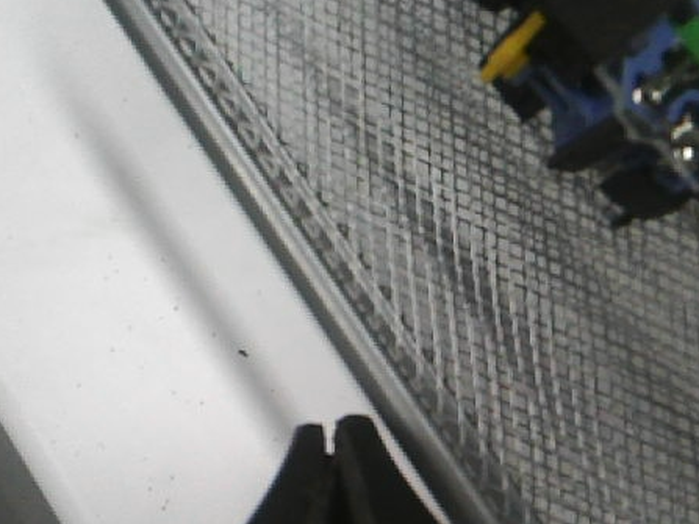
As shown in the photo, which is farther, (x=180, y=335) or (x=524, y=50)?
(x=180, y=335)

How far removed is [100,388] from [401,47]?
5.41 inches

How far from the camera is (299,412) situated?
218mm

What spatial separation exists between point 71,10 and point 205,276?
0.092 metres

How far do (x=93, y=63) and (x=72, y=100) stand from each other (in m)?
0.014

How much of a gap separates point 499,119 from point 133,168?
113 millimetres

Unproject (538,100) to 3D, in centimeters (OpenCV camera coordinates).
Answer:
(3.1, -2.7, 13.0)

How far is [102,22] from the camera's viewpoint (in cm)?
23.6

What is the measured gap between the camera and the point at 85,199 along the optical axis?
0.221 metres

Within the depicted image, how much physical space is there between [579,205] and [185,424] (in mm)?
135

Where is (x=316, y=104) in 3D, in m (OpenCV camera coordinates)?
(-0.010, -0.049, 0.240)

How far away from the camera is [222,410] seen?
21.4 centimetres

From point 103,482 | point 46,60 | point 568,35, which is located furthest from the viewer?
point 46,60

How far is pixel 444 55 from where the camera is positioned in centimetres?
24.6

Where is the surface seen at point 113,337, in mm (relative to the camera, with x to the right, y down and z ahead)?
(-66, 21, 213)

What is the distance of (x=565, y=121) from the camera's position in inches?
5.00

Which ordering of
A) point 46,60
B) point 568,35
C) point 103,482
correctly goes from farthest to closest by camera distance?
point 46,60
point 103,482
point 568,35

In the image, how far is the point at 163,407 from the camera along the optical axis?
211 mm

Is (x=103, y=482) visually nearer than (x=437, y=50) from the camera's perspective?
Yes

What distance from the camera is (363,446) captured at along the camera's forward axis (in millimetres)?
101

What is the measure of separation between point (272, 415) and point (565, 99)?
0.128m

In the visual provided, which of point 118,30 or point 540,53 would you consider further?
point 118,30

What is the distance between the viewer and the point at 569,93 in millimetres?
122
